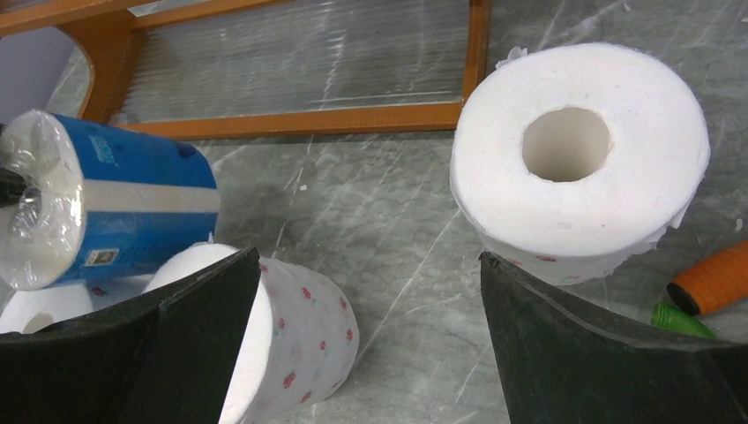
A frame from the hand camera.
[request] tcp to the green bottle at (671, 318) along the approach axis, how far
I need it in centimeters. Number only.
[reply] 1.5
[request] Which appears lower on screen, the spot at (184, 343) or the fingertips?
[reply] the spot at (184, 343)
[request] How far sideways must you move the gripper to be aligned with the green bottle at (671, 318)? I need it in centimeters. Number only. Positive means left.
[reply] -17.8
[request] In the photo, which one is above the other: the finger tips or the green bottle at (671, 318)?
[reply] the finger tips
